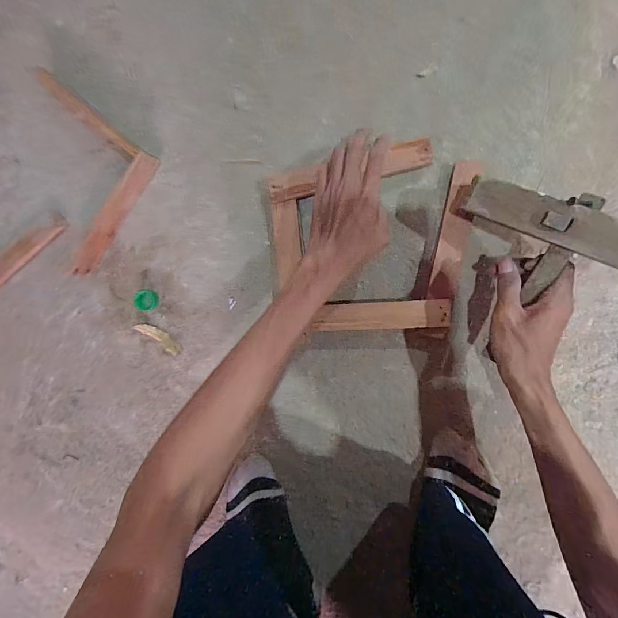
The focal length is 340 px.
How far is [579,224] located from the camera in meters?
0.308

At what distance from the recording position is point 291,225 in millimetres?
462

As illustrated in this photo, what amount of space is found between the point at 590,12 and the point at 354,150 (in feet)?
1.176

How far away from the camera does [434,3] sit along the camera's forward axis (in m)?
0.414

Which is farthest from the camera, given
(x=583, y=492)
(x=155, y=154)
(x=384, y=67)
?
(x=155, y=154)

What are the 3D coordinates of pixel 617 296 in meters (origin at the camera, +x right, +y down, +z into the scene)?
(0.407, -0.016, 0.443)

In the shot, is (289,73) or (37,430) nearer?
(289,73)

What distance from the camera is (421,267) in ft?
1.477

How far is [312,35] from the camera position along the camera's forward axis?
0.448m

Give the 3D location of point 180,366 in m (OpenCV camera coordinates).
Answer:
(-0.202, 0.091, 0.529)

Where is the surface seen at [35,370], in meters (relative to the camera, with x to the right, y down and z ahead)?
(-0.459, 0.104, 0.564)

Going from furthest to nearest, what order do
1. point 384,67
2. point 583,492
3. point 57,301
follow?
1. point 57,301
2. point 384,67
3. point 583,492

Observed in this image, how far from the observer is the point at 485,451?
448 millimetres

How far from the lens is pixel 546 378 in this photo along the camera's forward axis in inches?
12.77

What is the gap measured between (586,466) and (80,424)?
0.674 m

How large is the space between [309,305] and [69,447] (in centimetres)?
51.7

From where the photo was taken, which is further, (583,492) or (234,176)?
(234,176)

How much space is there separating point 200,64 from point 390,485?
65.6 cm

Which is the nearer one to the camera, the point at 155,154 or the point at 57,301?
the point at 155,154

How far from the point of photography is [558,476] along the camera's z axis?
0.318 m

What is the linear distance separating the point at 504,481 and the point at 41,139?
2.835 ft

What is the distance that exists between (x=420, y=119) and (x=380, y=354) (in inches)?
12.43

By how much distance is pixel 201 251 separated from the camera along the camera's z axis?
1.638ft
